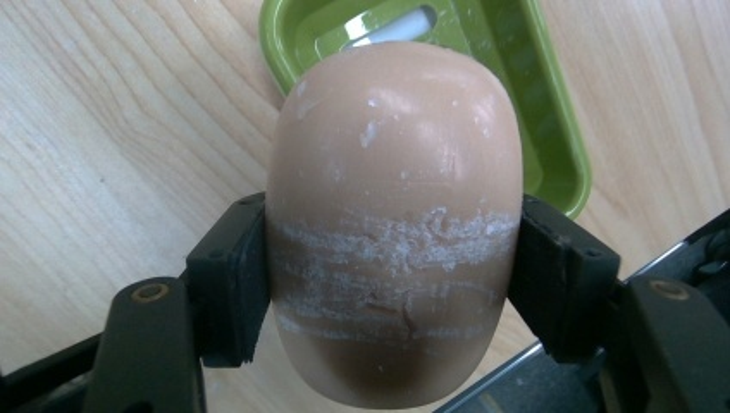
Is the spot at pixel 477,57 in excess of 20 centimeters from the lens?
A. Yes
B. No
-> B.
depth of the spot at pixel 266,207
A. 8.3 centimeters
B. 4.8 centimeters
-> A.
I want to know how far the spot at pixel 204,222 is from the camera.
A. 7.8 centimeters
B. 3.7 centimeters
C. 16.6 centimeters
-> C.
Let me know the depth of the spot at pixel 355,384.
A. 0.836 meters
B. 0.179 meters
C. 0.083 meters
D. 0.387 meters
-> C.
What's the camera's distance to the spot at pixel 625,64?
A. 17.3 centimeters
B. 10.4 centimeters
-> A.
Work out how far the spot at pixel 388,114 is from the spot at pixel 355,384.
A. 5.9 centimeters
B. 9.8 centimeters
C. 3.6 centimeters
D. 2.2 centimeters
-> A.
